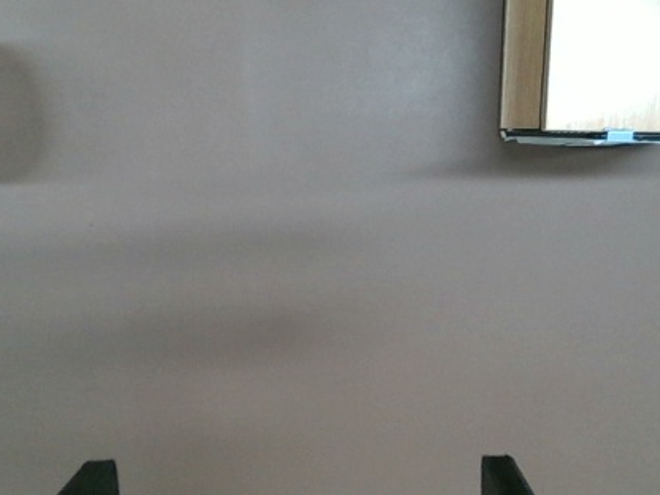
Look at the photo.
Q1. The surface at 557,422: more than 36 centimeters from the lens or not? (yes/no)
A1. Yes

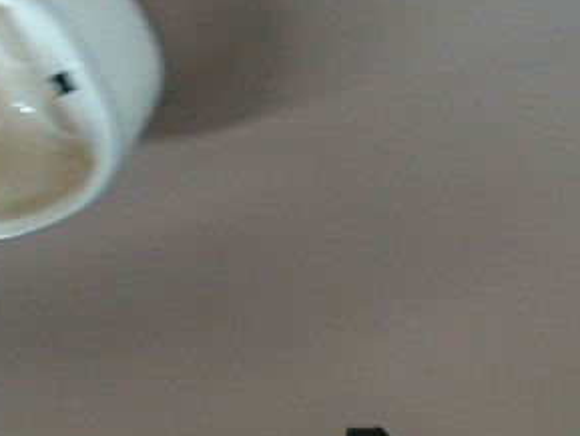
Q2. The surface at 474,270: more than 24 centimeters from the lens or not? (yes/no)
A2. Yes

